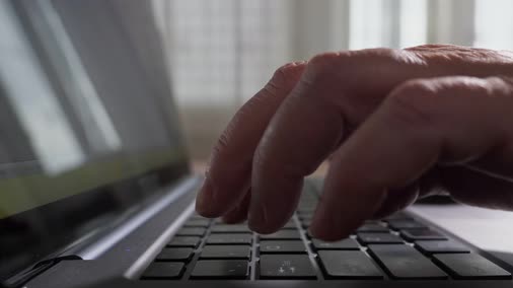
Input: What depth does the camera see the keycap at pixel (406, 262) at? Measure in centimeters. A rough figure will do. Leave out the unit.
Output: 20
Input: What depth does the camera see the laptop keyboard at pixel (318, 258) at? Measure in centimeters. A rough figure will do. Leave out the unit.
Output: 21
